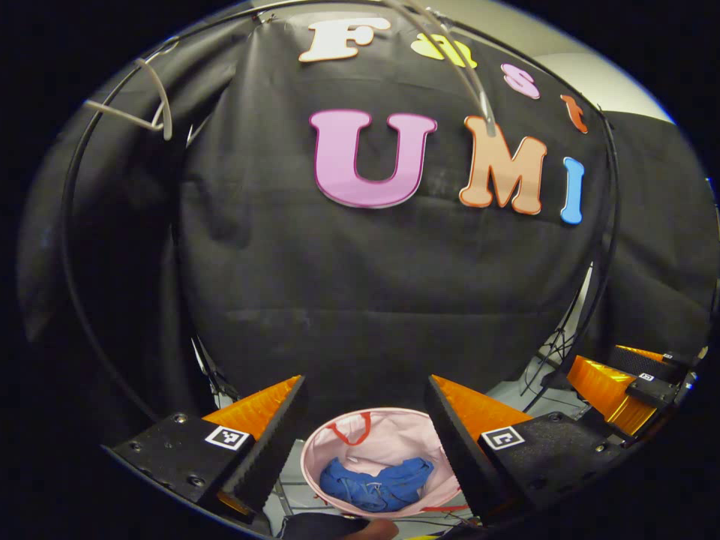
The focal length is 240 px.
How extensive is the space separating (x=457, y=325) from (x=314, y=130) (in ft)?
2.441

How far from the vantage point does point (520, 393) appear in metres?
1.032

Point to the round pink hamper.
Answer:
(405, 428)

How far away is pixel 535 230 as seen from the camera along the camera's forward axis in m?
0.619

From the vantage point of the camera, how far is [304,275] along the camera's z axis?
606 millimetres

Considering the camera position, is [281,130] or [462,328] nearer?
[281,130]

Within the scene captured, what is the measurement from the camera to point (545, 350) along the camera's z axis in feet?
3.771

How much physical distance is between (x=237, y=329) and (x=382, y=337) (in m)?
0.421

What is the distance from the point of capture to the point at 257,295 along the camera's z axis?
59.0 cm

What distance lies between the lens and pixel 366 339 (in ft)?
2.198

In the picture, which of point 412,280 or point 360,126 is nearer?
point 360,126

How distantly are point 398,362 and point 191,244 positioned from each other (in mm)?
714

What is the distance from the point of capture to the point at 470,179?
1.777 ft

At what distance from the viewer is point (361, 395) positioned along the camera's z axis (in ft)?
2.386

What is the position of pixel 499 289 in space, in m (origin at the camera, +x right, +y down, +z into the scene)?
(0.438, 0.070, 0.665)

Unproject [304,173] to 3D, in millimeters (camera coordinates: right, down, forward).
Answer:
(-135, -265, 530)

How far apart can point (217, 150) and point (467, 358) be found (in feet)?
3.487

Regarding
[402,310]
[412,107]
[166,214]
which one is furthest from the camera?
[402,310]
